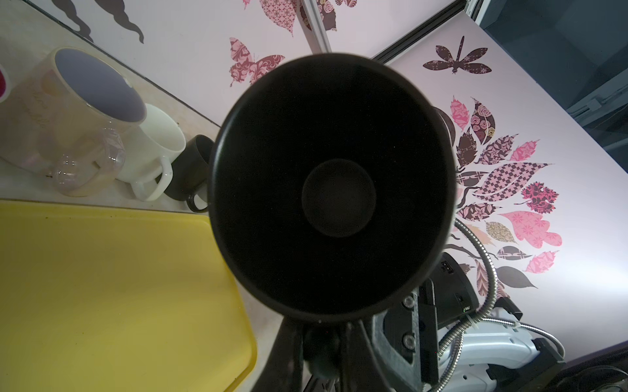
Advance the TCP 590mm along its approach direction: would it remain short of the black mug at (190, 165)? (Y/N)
N
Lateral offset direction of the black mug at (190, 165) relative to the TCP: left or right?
Left!
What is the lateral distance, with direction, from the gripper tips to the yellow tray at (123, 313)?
Best guess: 22.2cm to the left.
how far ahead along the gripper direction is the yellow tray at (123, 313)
It's 10.6cm.
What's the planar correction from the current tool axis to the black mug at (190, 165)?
Move the gripper 21.2cm to the left and 4.9cm down.
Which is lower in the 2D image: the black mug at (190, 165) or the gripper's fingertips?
In the 2D image, the gripper's fingertips appear lower than the black mug at (190, 165).
